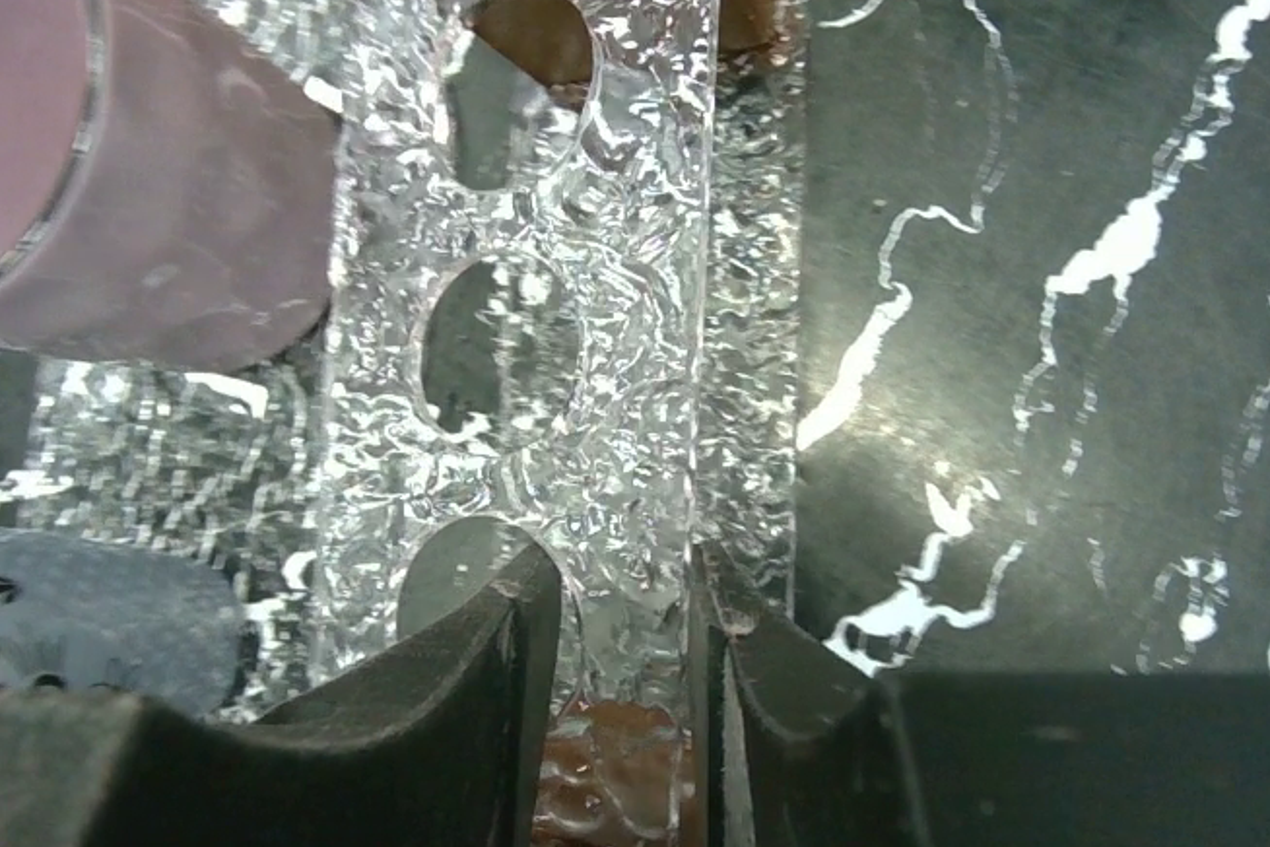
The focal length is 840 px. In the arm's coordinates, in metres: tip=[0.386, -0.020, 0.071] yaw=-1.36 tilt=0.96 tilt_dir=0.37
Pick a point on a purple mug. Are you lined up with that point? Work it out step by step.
Purple mug: pixel (33, 162)
Going straight down, the gripper lands at: (678, 548)
Offset right in the picture ~ -0.091 m
Offset up in the picture ~ 0.067 m
Picture right, in the arm's axes = (cos(yaw), sin(yaw)) = (cos(-1.36), sin(-1.36)) = (0.209, -0.978)
Picture up, in the arm's axes = (-sin(yaw), cos(yaw)) = (0.978, 0.209)
Move = offset right * picture right + offset up * picture up = -0.091 * (0.209, -0.978) + 0.067 * (0.978, 0.209) = (0.047, 0.103) m
New position = tip + move = (0.386, -0.020) + (0.047, 0.103) = (0.433, 0.083) m
Distance to move = sqrt(0.047**2 + 0.103**2) = 0.113 m
Lined up (within 0.02 m)? 0.113 >= 0.02, so no
